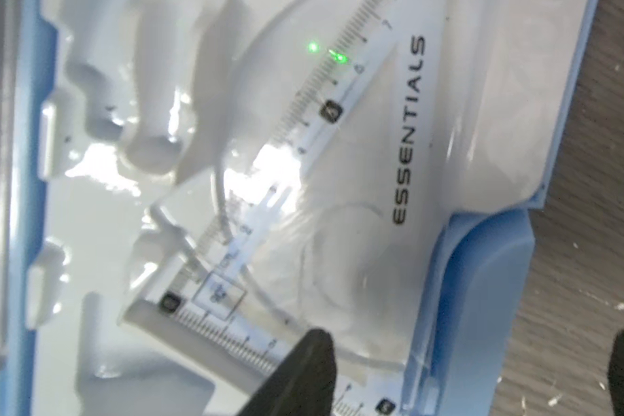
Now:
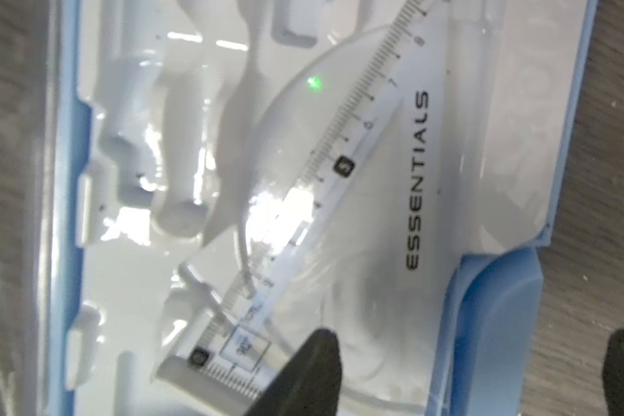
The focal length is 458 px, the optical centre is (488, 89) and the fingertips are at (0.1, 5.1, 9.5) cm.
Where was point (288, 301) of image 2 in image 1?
[266, 250]
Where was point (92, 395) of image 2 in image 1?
[55, 336]
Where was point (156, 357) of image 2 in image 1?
[123, 299]
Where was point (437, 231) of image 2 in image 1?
[427, 186]
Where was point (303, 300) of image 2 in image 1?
[282, 250]
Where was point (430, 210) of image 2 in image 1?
[421, 163]
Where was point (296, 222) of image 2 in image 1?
[278, 168]
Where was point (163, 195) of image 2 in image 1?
[134, 128]
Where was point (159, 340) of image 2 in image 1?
[127, 283]
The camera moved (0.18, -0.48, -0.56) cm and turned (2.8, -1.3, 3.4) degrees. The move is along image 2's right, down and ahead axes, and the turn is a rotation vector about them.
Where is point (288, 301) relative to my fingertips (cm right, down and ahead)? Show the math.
Match in image 1: (266, 250)
Lens distortion: small, but non-square pixels can throw off triangulation
Depth ≈ 9.7 cm
Right of the camera ≈ -4.2 cm
Down from the camera ≈ 4.2 cm
From the fingertips = (right, down, depth) − fingertips = (-4.2, 4.2, 9.7) − (0.1, 5.1, 9.5) = (-4.3, -0.9, 0.2) cm
Would closing now pinch that exact spot? maybe
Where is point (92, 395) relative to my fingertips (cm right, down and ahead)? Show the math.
Match in image 1: (55, 336)
Lens distortion: small, but non-square pixels can throw off triangulation
Depth ≈ 9.8 cm
Right of the camera ≈ -8.5 cm
Down from the camera ≈ 6.1 cm
From the fingertips = (right, down, depth) − fingertips = (-8.5, 6.1, 9.8) − (0.1, 5.1, 9.5) = (-8.6, 1.0, 0.3) cm
Would closing now pinch that exact spot? no
